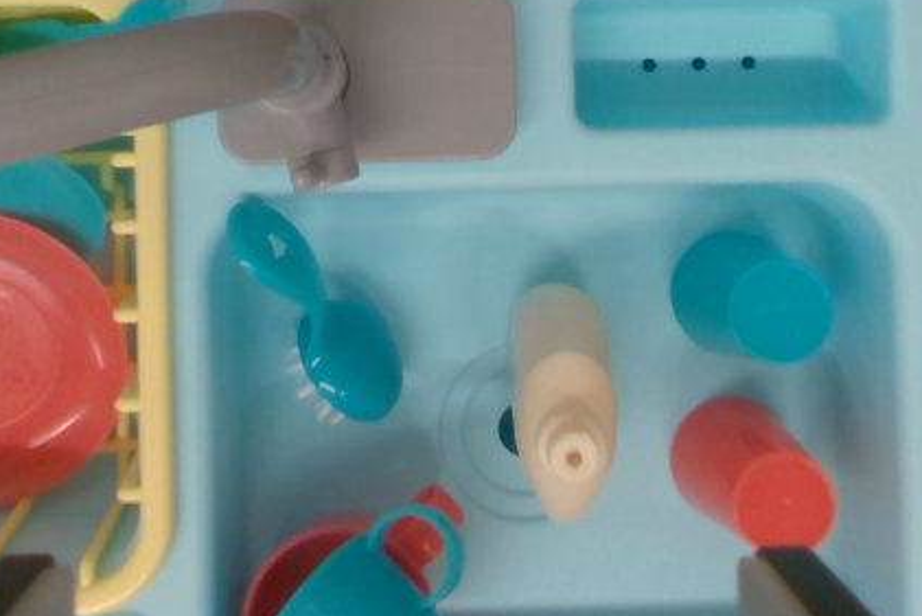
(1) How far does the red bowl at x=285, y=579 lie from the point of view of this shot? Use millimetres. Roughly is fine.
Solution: 398 mm
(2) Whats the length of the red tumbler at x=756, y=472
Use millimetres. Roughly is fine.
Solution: 59 mm
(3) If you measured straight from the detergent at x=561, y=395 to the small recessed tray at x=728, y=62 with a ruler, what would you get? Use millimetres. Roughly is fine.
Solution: 130 mm
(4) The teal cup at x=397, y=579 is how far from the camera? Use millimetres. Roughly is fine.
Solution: 384 mm
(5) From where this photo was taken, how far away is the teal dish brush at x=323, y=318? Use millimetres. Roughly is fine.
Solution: 411 mm
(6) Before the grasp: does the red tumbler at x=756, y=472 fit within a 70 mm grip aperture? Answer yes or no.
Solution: yes
